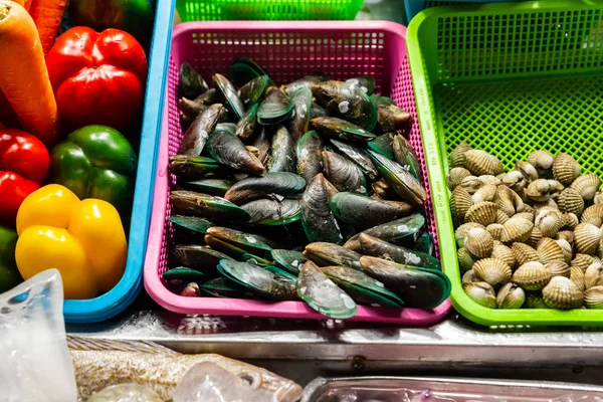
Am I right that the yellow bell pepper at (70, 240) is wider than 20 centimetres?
Nope
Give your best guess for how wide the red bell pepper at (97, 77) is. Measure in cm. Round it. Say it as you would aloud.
Nine centimetres
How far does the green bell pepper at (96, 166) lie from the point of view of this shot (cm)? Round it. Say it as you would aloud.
Seventy-six centimetres
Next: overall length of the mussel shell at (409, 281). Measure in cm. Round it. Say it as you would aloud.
Seven centimetres
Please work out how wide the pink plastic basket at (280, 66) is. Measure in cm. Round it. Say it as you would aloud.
Twenty-eight centimetres
